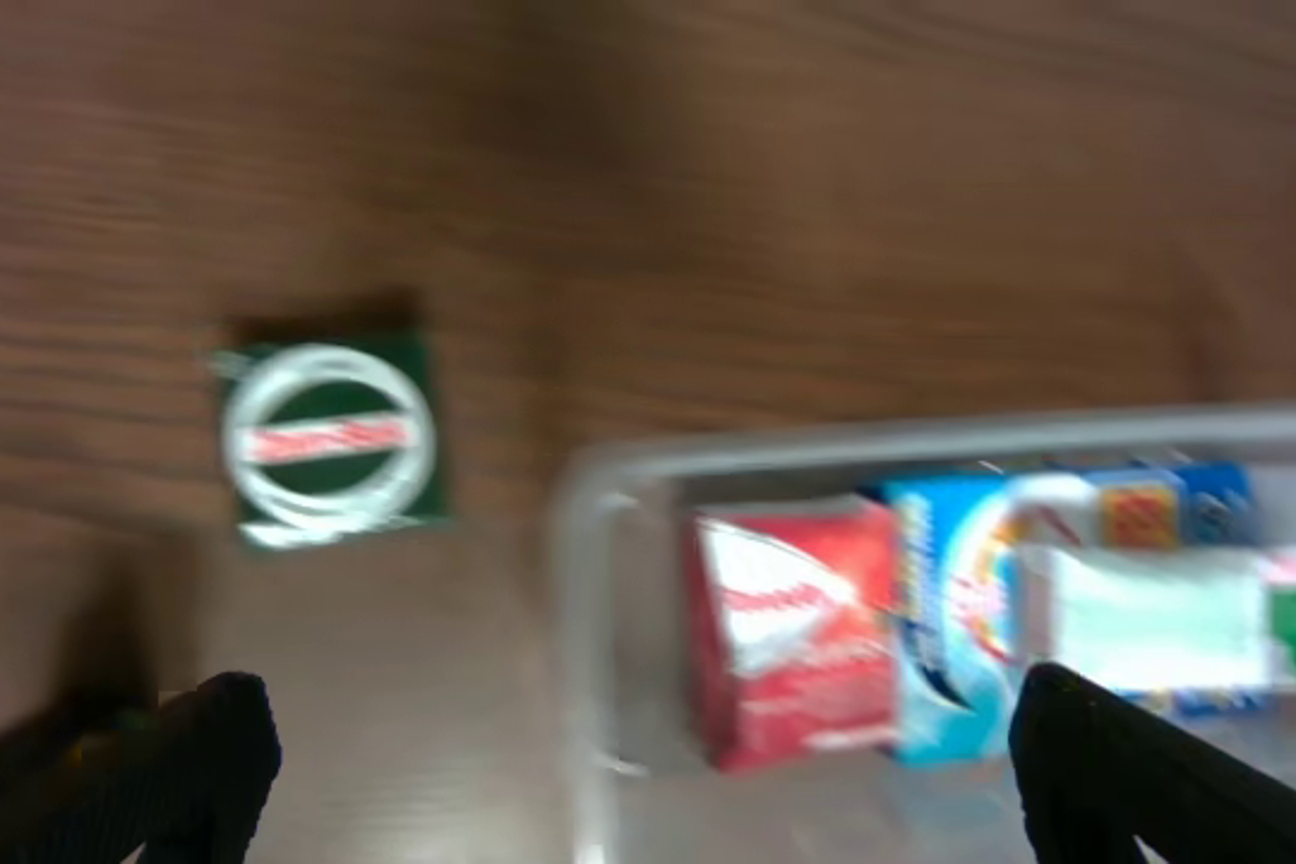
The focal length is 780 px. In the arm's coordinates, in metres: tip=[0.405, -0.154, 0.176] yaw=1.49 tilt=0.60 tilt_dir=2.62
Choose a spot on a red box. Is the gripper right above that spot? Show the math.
Red box: pixel (793, 630)
Where the gripper would land: (472, 569)
Offset right in the image ≈ 0.093 m
Offset up in the image ≈ -0.015 m
Image right, in the arm's axes = (cos(yaw), sin(yaw)) = (cos(1.49), sin(1.49)) = (0.081, 0.997)
Image up, in the arm's axes = (-sin(yaw), cos(yaw)) = (-0.997, 0.081)
Move = offset right · image right + offset up · image up = 0.093 · (0.081, 0.997) + (-0.015) · (-0.997, 0.081) = (0.022, 0.092) m
Target = tip + move = (0.405, -0.154) + (0.022, 0.092) = (0.427, -0.062) m
Distance to move = √(0.022² + 0.092²) = 0.095 m
Lined up (within 0.02 m)? 0.095 ≥ 0.02, so no
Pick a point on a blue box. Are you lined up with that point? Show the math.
Blue box: pixel (980, 603)
Where the gripper would land: (472, 569)
Offset right in the image ≈ 0.174 m
Offset up in the image ≈ -0.011 m
Image right, in the arm's axes = (cos(yaw), sin(yaw)) = (cos(1.49), sin(1.49)) = (0.081, 0.997)
Image up, in the arm's axes = (-sin(yaw), cos(yaw)) = (-0.997, 0.081)
Move = offset right · image right + offset up · image up = 0.174 · (0.081, 0.997) + (-0.011) · (-0.997, 0.081) = (0.025, 0.173) m
Target = tip + move = (0.405, -0.154) + (0.025, 0.173) = (0.430, 0.019) m
Distance to move = √(0.025² + 0.173²) = 0.175 m
Lined up (within 0.02 m)? 0.175 ≥ 0.02, so no
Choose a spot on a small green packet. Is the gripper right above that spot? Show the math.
Small green packet: pixel (327, 438)
Where the gripper would land: (472, 569)
Offset right in the image ≈ -0.048 m
Offset up in the image ≈ 0.042 m
Image right, in the arm's axes = (cos(yaw), sin(yaw)) = (cos(1.49), sin(1.49)) = (0.081, 0.997)
Image up, in the arm's axes = (-sin(yaw), cos(yaw)) = (-0.997, 0.081)
Move = offset right · image right + offset up · image up = -0.048 · (0.081, 0.997) + 0.042 · (-0.997, 0.081) = (-0.046, -0.044) m
Target = tip + move = (0.405, -0.154) + (-0.046, -0.044) = (0.359, -0.198) m
Distance to move = √((-0.046)² + (-0.044)²) = 0.064 m
Lined up (within 0.02 m)? 0.064 ≥ 0.02, so no
